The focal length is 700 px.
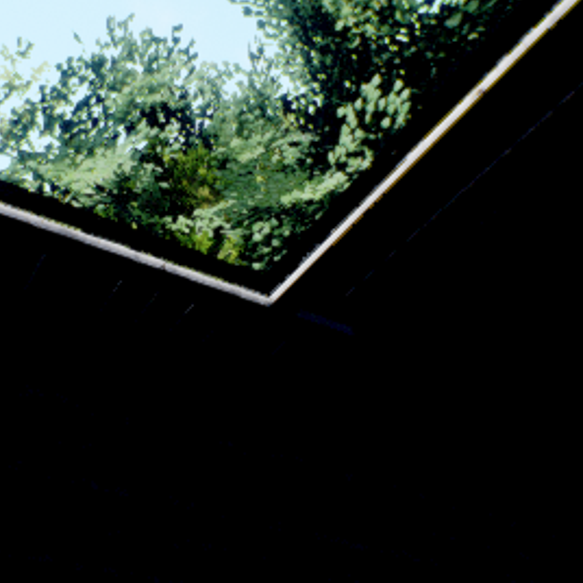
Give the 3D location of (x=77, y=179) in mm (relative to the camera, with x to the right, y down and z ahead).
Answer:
(-5757, -3090, 17788)

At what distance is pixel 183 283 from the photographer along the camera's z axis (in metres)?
3.90

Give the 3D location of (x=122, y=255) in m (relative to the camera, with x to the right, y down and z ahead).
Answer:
(-0.92, -0.22, 3.68)

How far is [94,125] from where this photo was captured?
21.6 meters

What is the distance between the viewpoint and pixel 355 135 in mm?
11740

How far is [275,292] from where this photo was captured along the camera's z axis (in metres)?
4.10

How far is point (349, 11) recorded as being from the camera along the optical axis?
13589 mm

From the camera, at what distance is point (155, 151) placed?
57.1 feet

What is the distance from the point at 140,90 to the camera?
816 inches

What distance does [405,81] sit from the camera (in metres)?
13.5

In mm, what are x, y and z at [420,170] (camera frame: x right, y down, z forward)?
(588, -593, 3347)

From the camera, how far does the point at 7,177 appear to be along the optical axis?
17291 millimetres
